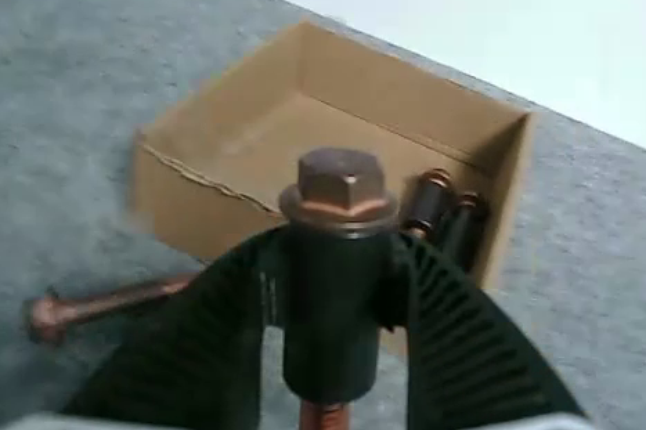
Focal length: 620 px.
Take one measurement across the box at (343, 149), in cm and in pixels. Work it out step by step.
Actual size: about 17.0 cm
Edges: (146, 129), (525, 168)
Size in the image = sqrt((525 - 146)^2 + (168 - 129)^2) = 381 px
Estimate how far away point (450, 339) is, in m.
0.094
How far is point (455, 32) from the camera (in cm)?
47.2
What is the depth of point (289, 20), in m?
0.482
